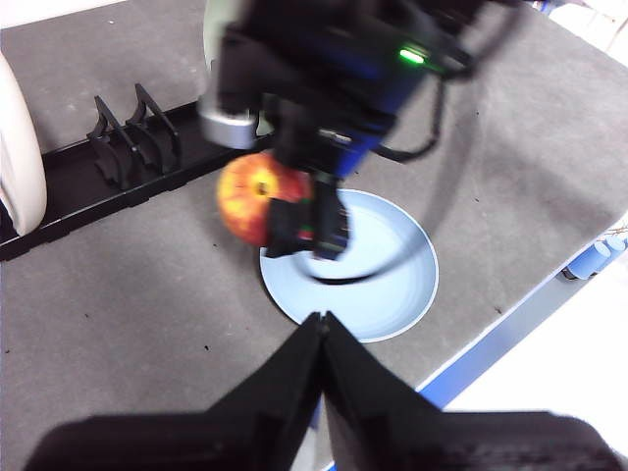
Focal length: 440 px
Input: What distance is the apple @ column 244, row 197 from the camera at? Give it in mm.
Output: 337
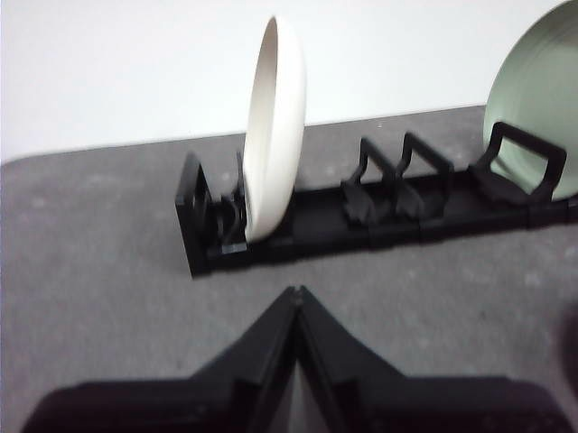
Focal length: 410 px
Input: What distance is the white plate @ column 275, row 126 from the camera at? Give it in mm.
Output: 281
